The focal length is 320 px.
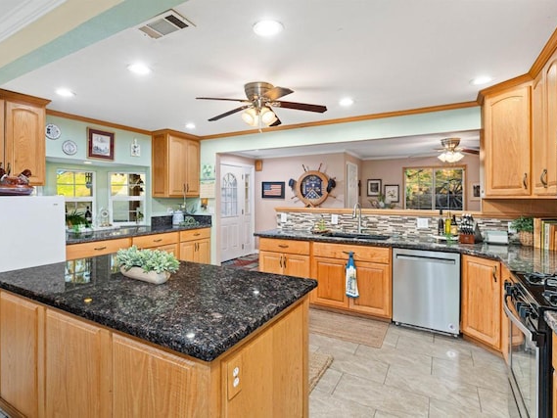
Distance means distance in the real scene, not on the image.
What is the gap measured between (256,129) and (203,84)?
1812 mm

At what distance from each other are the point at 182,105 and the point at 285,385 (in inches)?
117

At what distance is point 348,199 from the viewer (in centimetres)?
675

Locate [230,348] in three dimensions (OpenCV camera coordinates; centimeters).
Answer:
(-17, 48, 108)

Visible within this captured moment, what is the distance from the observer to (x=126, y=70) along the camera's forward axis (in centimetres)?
248

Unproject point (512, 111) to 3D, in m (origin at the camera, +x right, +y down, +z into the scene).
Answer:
(2.02, -0.85, 2.76)

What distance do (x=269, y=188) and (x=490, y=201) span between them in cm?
467

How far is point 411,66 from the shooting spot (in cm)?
244

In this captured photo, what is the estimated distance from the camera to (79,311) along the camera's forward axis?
4.39 feet

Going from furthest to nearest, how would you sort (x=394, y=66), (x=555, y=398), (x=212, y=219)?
1. (x=212, y=219)
2. (x=394, y=66)
3. (x=555, y=398)

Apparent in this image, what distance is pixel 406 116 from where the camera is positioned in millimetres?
3644

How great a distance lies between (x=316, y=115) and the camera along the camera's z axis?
3.82 m

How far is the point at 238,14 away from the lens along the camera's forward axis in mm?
1733

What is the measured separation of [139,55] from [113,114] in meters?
1.86

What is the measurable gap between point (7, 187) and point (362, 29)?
318 cm

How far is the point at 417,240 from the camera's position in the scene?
11.2 feet

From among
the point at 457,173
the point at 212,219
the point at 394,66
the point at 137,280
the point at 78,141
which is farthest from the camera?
the point at 457,173

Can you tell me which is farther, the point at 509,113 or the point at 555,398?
the point at 509,113

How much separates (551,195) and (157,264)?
2.68 metres

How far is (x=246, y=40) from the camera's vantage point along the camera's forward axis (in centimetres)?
203

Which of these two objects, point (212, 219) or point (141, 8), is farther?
point (212, 219)

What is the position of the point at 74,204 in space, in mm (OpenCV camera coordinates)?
(-2791, -67, 4267)

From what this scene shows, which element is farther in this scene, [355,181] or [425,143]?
[355,181]
